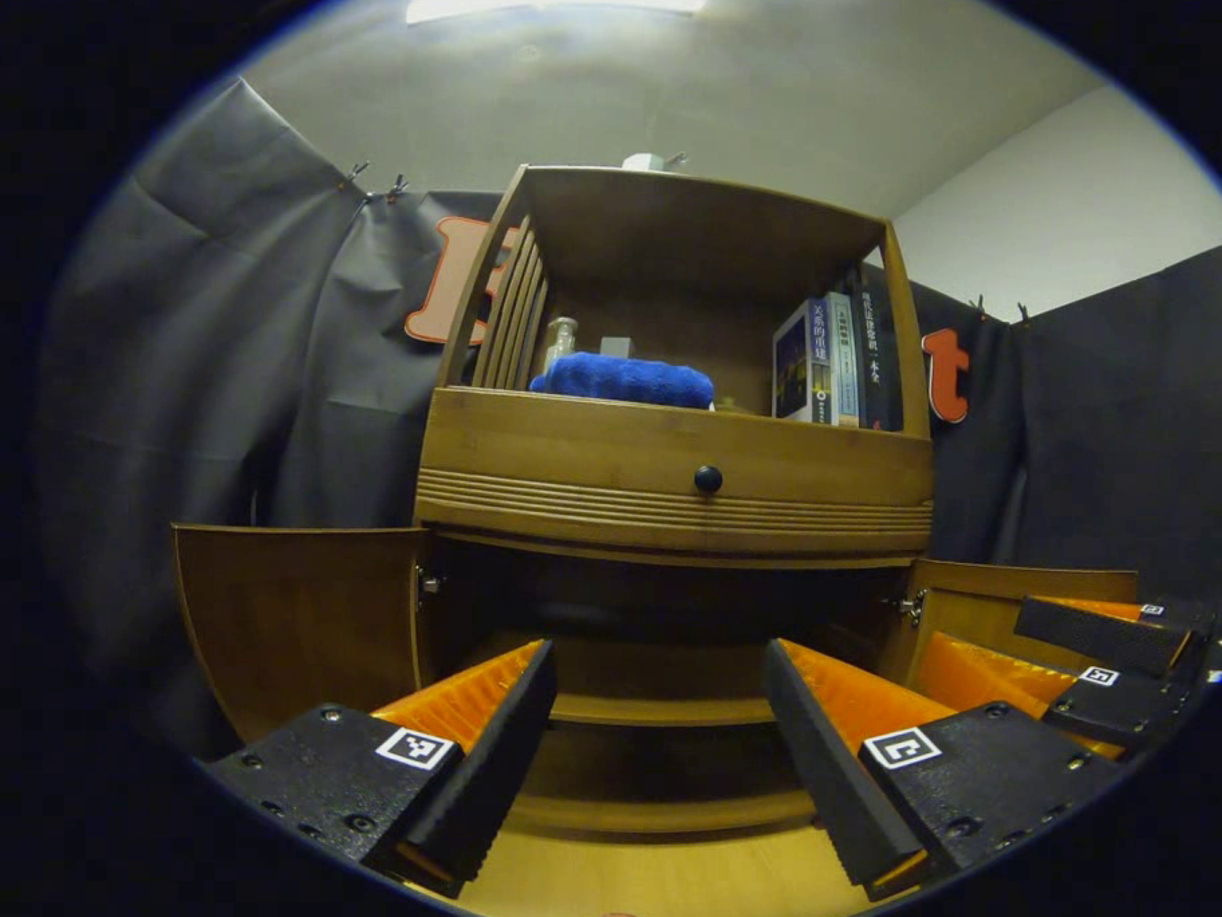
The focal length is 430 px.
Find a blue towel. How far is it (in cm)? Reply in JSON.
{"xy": [625, 380], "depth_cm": 41.5}
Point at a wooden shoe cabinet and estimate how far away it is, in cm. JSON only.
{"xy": [671, 475], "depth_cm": 37.1}
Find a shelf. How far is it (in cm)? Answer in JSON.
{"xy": [658, 709], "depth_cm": 37.7}
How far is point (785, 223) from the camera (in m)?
0.549
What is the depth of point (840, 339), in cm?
54.0
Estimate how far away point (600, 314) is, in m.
0.783
